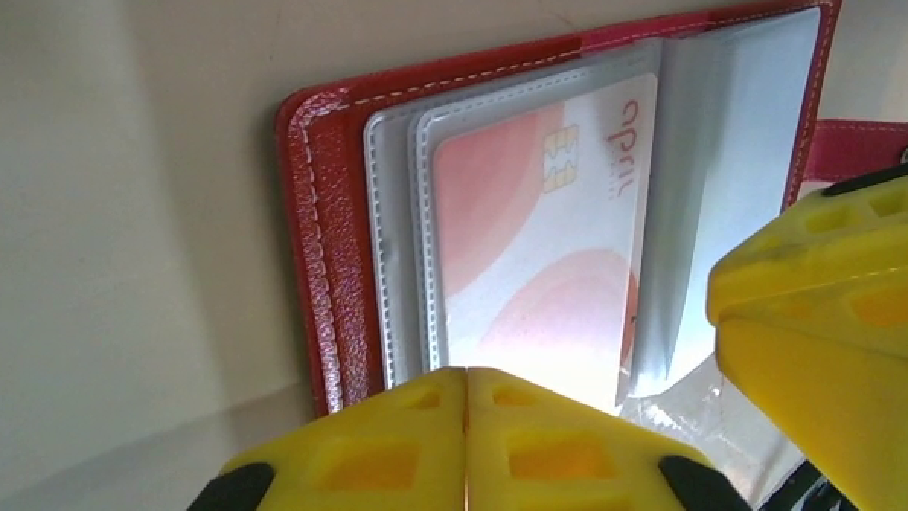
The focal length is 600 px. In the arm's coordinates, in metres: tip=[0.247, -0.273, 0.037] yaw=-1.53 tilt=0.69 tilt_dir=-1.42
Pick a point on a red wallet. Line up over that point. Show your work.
Red wallet: pixel (326, 252)
Where the gripper would land: (425, 363)
Gap right in the picture: about -0.014 m
Gap up in the picture: about 0.026 m
Picture right, in the arm's axes = (cos(yaw), sin(yaw)) = (cos(-1.53), sin(-1.53)) = (0.041, -0.999)
Picture up, in the arm's axes = (-sin(yaw), cos(yaw)) = (0.999, 0.041)
Move = gap right * picture right + gap up * picture up = -0.014 * (0.041, -0.999) + 0.026 * (0.999, 0.041) = (0.025, 0.015) m
New position = tip + move = (0.247, -0.273) + (0.025, 0.015) = (0.272, -0.258) m
Length of the move = sqrt(0.025^2 + 0.015^2) = 0.029 m
Lined up before moving (within 0.02 m)? 0.029 >= 0.02, so no
